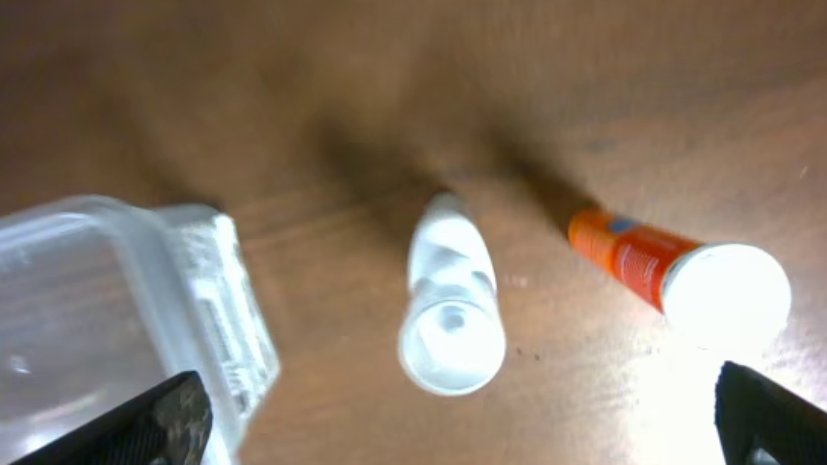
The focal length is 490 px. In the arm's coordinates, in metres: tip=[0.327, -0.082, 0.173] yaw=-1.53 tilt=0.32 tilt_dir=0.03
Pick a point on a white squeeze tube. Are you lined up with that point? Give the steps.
White squeeze tube: pixel (452, 332)
Where the gripper would land: (442, 308)
Gap right in the image ≈ 0.004 m
Gap up in the image ≈ -0.008 m
Image right, in the arm's axes = (cos(yaw), sin(yaw)) = (cos(-1.53), sin(-1.53)) = (0.041, -0.999)
Image up, in the arm's axes = (-sin(yaw), cos(yaw)) = (0.999, 0.041)
Move = gap right × image right + gap up × image up = 0.004 × (0.041, -0.999) + (-0.008) × (0.999, 0.041) = (-0.008, -0.004) m
Goal = tip + move = (0.327, -0.082) + (-0.008, -0.004) = (0.319, -0.086) m
Distance to move = √((-0.008)² + (-0.004)²) = 0.009 m
Lined up (within 0.02 m)? 0.009 < 0.02, so yes
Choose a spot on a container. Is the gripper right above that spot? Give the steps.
Container: pixel (108, 302)
Where the gripper would land: (442, 308)
Gap right in the image ≈ -0.194 m
Gap up in the image ≈ -0.034 m
Image right, in the arm's axes = (cos(yaw), sin(yaw)) = (cos(-1.53), sin(-1.53)) = (0.041, -0.999)
Image up, in the arm's axes = (-sin(yaw), cos(yaw)) = (0.999, 0.041)
Move = gap right × image right + gap up × image up = -0.194 × (0.041, -0.999) + (-0.034) × (0.999, 0.041) = (-0.042, 0.192) m
Goal = tip + move = (0.327, -0.082) + (-0.042, 0.192) = (0.285, 0.110) m
Distance to move = √((-0.042)² + 0.192²) = 0.197 m
Lined up (within 0.02 m)? 0.197 ≥ 0.02, so no
